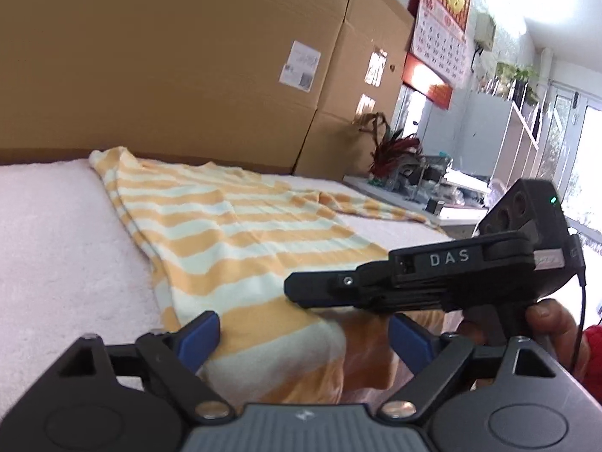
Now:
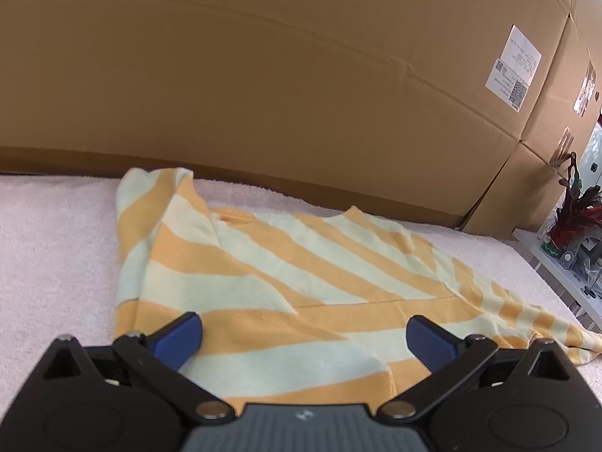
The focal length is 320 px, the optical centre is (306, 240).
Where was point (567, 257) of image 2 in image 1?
[389, 183]
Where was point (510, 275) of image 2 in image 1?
[324, 189]
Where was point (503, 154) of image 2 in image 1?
[306, 120]
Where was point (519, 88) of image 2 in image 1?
[306, 77]
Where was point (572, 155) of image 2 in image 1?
[380, 115]
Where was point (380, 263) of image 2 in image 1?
[224, 178]
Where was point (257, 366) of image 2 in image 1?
[166, 191]
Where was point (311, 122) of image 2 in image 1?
[180, 120]
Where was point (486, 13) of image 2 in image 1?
[272, 39]
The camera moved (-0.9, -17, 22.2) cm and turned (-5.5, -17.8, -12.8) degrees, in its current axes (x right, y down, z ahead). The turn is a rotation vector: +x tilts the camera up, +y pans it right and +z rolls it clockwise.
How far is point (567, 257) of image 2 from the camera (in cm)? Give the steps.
Match in image 1: (389, 183)
Lens distortion: too large to triangulate
Estimated depth ≈ 44.2 cm
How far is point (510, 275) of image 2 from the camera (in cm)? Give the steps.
Match in image 1: (324, 189)
Lens distortion: too large to triangulate
Estimated depth ≈ 34.1 cm
